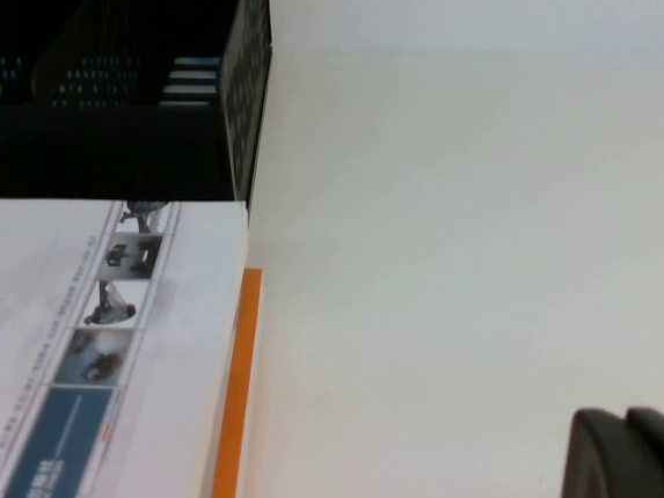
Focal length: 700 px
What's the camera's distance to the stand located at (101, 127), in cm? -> approximately 28.5 centimetres
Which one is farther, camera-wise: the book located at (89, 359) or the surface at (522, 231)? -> the surface at (522, 231)
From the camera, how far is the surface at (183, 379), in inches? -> approximately 8.1 inches
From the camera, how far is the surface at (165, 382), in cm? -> approximately 20.3 centimetres
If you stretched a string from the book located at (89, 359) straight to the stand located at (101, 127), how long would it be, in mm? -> approximately 112 millimetres
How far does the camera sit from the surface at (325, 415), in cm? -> approximately 26.8 centimetres
